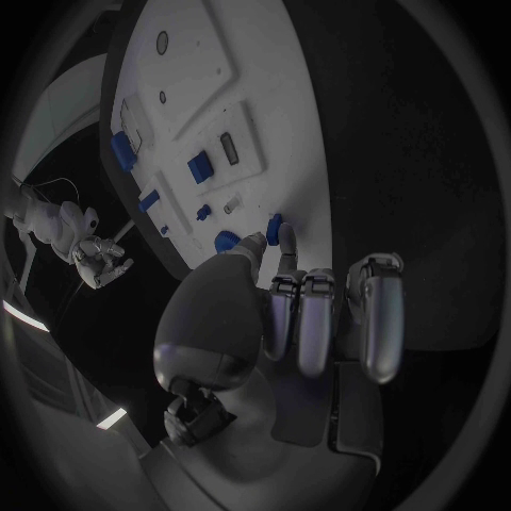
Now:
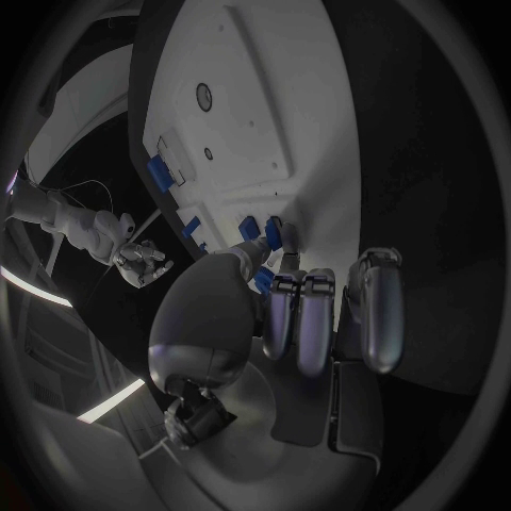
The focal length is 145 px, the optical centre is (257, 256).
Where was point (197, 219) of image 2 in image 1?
[156, 193]
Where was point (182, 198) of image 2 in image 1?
[143, 176]
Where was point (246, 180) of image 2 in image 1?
[195, 106]
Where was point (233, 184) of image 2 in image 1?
[184, 120]
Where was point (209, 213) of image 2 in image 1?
[167, 181]
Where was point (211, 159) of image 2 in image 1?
[165, 101]
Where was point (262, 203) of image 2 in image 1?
[211, 126]
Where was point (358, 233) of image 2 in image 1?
[318, 120]
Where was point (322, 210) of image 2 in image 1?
[273, 107]
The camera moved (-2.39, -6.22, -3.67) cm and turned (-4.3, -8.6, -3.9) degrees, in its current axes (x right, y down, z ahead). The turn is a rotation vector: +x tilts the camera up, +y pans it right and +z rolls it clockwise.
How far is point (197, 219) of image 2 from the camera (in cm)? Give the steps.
Same point in image 1: (156, 193)
Lens distortion: too large to triangulate
Depth ≈ 26.8 cm
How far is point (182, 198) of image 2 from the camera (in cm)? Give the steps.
Same point in image 1: (143, 176)
Lens distortion: too large to triangulate
Depth ≈ 29.8 cm
